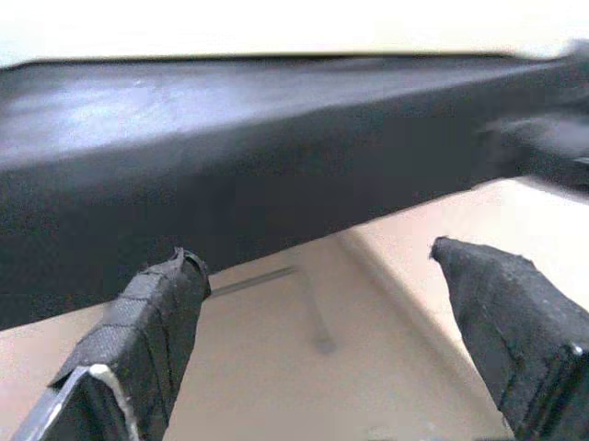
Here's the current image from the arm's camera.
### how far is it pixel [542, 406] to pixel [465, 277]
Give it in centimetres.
About 3.2 centimetres, straight-line.

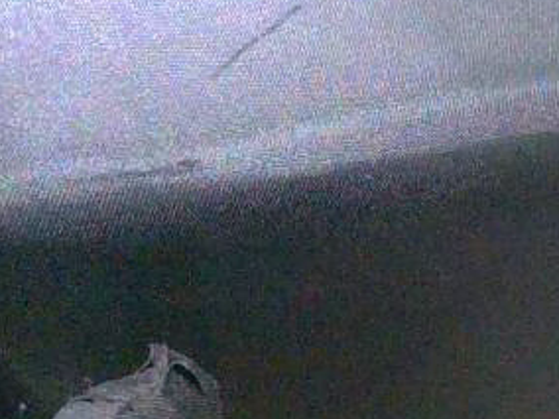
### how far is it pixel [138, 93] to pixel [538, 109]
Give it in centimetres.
About 9.7 centimetres, straight-line.

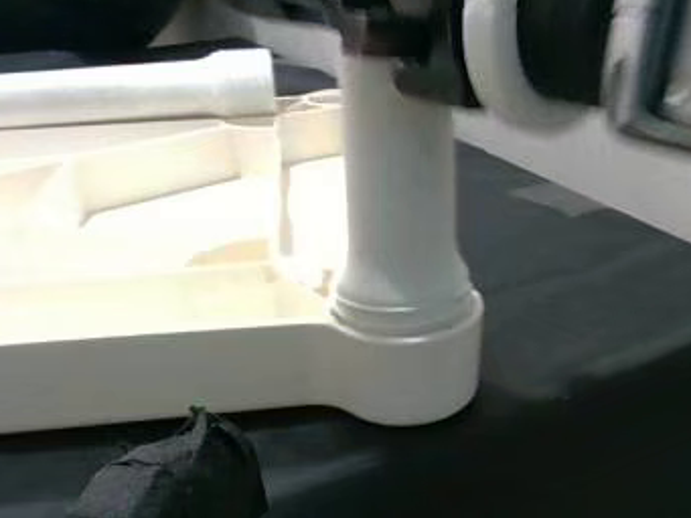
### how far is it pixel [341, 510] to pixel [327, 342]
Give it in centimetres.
About 5.3 centimetres, straight-line.

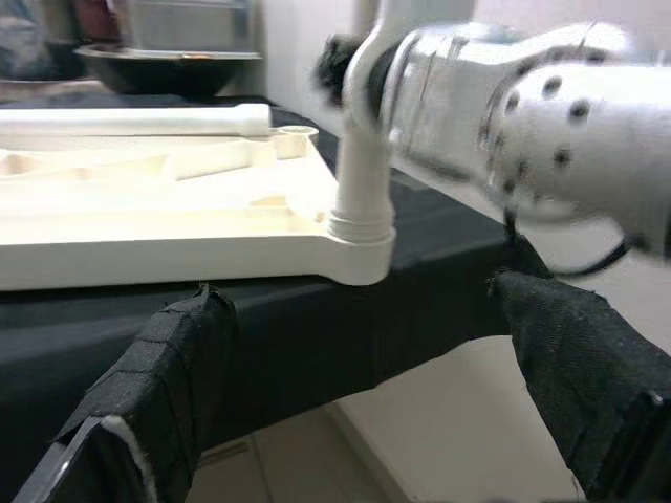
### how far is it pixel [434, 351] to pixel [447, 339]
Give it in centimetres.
About 1.5 centimetres, straight-line.

